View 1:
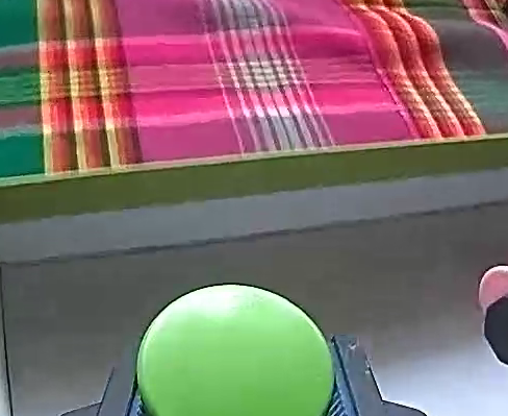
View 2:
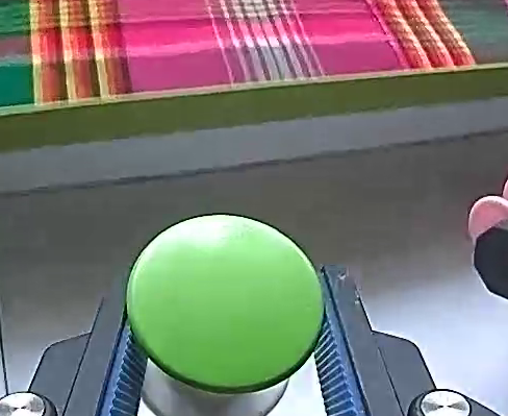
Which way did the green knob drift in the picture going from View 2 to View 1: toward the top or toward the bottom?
toward the bottom
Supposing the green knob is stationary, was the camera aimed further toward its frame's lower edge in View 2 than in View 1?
yes
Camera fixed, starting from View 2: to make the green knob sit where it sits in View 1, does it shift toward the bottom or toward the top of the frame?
toward the bottom
